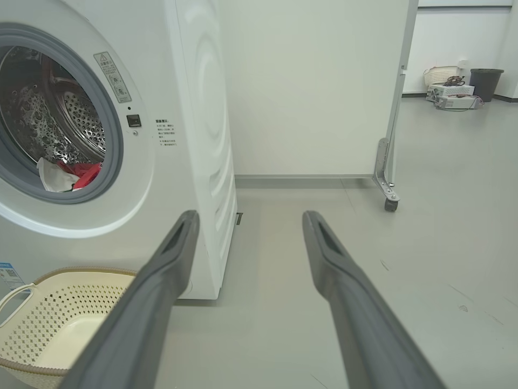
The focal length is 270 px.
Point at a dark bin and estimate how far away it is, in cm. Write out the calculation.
Location: (485, 84)
Edge pixels: (483, 101), (487, 68)
Span in pixels = √((487 - 483)² + (101 - 68)²) = 33 px
True span ≈ 27.3 cm
Distance from the camera = focal length × true span / span in pixels = 270 × 27.3 / 33 = 223.4 cm
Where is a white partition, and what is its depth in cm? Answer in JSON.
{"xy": [317, 86], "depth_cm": 92.4}
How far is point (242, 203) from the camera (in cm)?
112.6
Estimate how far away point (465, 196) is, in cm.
106.3
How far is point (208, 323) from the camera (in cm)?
65.0
